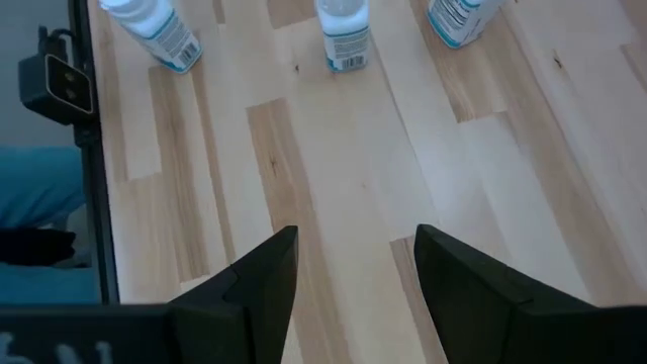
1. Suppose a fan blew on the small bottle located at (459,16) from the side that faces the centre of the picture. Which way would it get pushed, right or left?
Right.
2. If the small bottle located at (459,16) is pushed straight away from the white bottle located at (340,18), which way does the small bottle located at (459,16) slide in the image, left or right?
Right.
